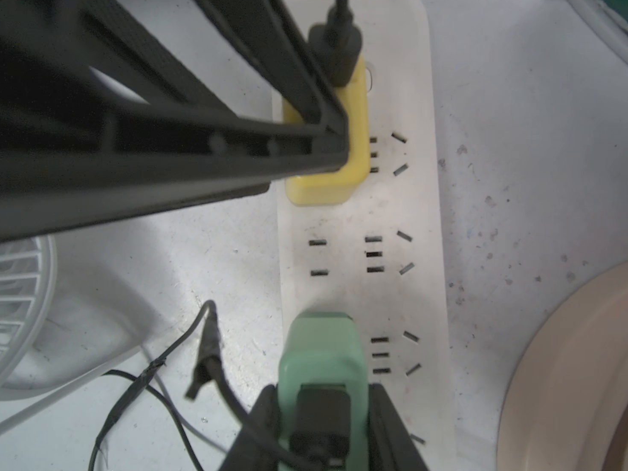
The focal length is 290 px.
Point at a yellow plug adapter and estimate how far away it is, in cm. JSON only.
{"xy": [330, 187], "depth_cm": 9.9}
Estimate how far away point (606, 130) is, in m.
0.16
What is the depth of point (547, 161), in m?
0.16
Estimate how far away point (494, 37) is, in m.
0.16
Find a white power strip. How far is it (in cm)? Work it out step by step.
Position in the image: (361, 251)
Opposite edges: (279, 249), (442, 238)
Span in pixels = sqrt((442 - 279)**2 + (249 - 238)**2) = 163 px
Physical span ~ 7.8 cm
Distance from the camera = focal length * physical span / span in pixels = 290 * 7.8 / 163 = 13.9 cm
